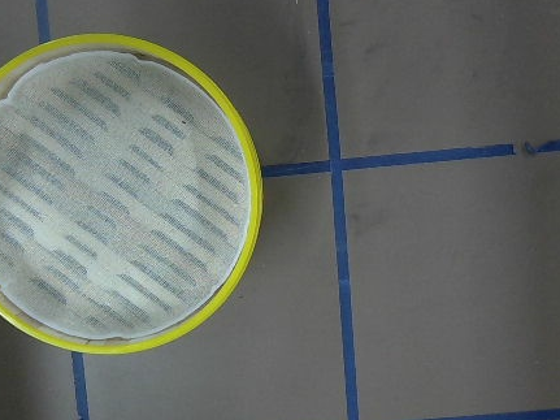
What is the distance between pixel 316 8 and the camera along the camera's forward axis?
1.717 ft

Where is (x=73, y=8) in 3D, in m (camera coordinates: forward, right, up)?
(0.515, -0.180, 0.176)

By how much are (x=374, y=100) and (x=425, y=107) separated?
1.75 inches

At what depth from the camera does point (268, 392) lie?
1.785ft

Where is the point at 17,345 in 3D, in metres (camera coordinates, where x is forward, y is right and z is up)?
(0.532, -0.239, -0.123)

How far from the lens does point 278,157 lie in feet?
1.740

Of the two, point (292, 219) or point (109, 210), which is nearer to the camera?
point (109, 210)

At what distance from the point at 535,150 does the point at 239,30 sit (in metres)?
0.278

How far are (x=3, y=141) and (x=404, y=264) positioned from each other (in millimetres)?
347

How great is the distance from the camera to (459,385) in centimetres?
55.0

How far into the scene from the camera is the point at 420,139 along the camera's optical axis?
534mm

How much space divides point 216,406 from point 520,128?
1.200 ft

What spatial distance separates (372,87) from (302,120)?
2.63 inches

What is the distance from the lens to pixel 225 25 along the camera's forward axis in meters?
0.521

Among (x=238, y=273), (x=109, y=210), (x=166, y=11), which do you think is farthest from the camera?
(x=166, y=11)

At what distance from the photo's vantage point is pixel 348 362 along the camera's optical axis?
545 millimetres

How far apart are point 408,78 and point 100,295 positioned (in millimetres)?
316

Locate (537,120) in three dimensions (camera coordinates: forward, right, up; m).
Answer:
(0.537, 0.223, 0.078)

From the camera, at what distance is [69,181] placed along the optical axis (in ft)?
1.432

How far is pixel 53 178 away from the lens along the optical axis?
1.430ft

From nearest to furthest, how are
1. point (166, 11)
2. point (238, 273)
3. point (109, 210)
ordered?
1. point (238, 273)
2. point (109, 210)
3. point (166, 11)

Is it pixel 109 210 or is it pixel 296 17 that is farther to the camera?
pixel 296 17

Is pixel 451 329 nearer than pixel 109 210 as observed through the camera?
No
